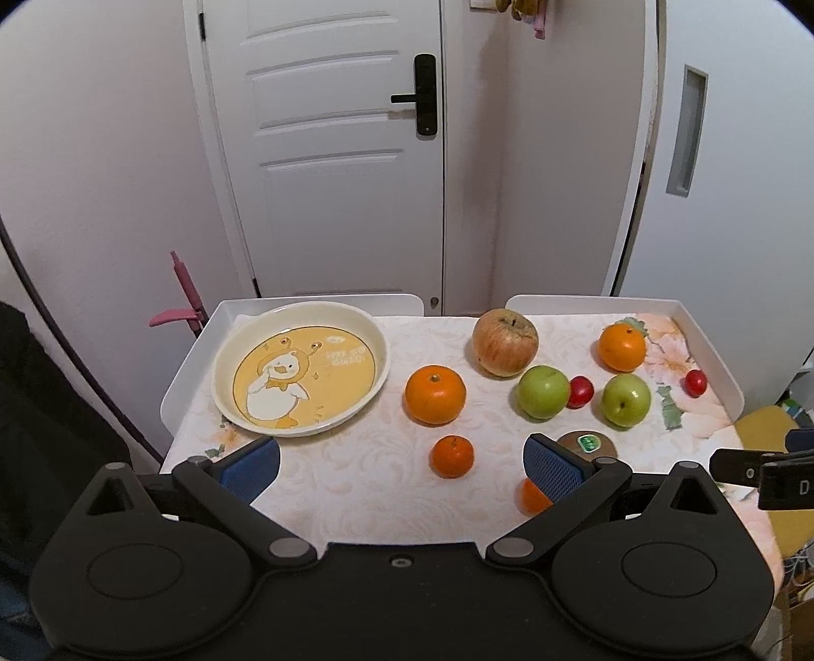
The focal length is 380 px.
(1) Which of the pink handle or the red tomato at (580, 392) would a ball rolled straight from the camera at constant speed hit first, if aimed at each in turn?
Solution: the red tomato
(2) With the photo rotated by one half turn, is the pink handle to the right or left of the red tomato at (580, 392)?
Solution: right
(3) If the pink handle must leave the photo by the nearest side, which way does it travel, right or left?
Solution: left
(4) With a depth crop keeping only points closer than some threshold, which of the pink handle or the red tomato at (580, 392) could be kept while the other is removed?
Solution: the red tomato
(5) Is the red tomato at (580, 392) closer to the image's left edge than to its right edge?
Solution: no
